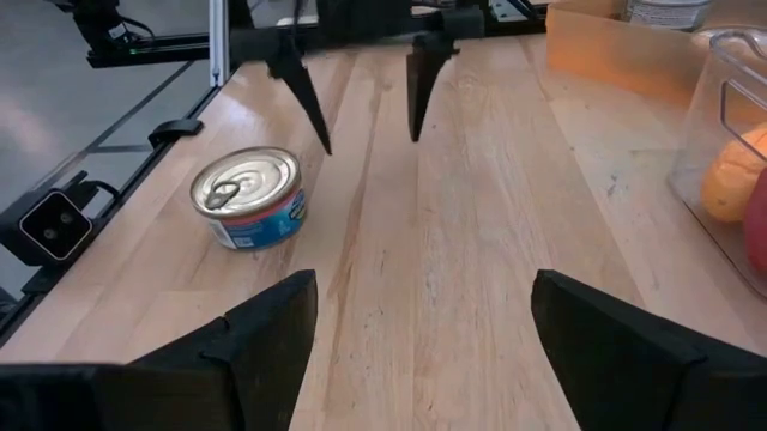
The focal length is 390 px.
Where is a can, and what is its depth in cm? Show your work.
Location: (246, 192)
Endpoints: (197, 209), (301, 188)
Size in the image = √((301 − 197)² + (209 − 188)²) = 106 px
Real size ≈ 7.6 cm
Depth = focal length × real size ÷ size in the image = 390 × 7.6 ÷ 106 = 28.0 cm
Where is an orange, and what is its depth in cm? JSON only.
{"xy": [736, 168], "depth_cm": 24.7}
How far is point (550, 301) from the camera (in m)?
0.09
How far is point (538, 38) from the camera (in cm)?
55.9
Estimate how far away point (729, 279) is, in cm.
23.9
